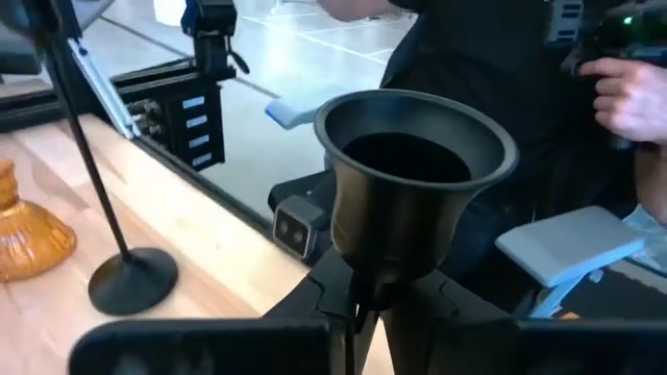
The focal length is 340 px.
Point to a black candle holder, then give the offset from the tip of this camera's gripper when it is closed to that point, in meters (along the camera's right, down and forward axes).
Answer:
(414, 168), offset (0.010, -0.025, -0.023)

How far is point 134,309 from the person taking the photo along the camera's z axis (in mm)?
272

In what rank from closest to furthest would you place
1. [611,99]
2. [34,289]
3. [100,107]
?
1. [34,289]
2. [611,99]
3. [100,107]

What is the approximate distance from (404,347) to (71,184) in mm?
454

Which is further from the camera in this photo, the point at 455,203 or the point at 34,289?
the point at 34,289

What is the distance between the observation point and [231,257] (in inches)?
13.25

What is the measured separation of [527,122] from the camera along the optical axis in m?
0.504

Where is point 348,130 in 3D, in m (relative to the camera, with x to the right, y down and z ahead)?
(0.003, -0.014, 0.079)

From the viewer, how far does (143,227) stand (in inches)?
13.86

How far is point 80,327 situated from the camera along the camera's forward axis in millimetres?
261

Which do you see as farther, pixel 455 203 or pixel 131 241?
pixel 131 241

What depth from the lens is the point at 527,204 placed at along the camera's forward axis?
572mm

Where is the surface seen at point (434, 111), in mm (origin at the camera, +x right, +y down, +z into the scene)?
(23, -19, 81)

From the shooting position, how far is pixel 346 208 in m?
0.069

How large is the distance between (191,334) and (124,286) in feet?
0.993

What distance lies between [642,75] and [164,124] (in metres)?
0.695

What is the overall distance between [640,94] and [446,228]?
0.436 meters

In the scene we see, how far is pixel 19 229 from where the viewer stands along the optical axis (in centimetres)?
28.4
